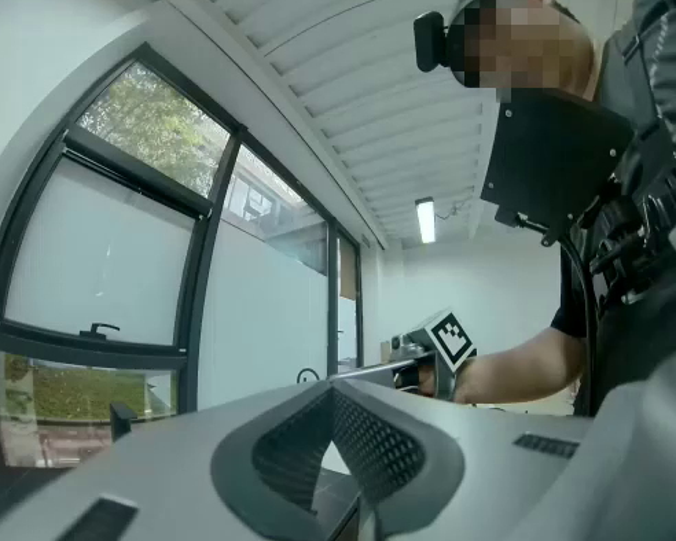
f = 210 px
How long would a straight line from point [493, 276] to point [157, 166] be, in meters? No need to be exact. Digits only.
8.3
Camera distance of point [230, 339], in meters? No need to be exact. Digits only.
2.5
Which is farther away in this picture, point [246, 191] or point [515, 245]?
point [515, 245]
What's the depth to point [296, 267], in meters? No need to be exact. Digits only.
4.1
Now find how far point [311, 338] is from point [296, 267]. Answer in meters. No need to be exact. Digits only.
1.5
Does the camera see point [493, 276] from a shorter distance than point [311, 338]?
Nope.
